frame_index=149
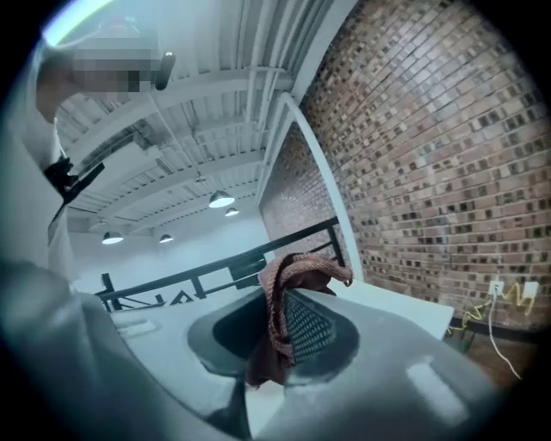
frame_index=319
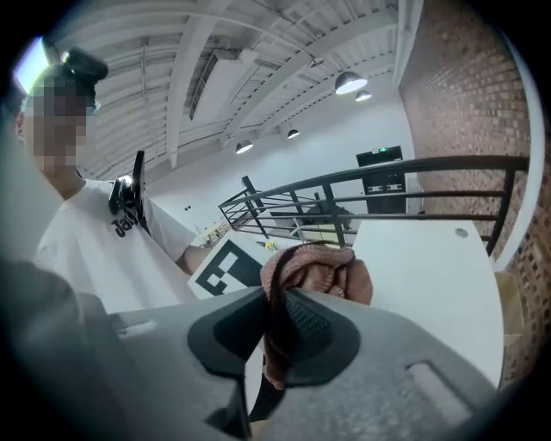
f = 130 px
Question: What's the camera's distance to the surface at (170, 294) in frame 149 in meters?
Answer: 3.25 metres

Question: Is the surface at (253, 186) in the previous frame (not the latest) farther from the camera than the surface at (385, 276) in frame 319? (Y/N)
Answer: Y

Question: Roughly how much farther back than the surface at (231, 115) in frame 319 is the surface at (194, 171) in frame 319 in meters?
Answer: 0.82 metres

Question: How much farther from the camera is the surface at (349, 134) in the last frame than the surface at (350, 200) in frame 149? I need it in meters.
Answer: 2.95 metres

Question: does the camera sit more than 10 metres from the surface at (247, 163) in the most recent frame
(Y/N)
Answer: N

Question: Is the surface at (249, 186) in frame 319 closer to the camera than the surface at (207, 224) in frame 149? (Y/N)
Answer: Y

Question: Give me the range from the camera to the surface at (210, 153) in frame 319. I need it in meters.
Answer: 3.77 metres

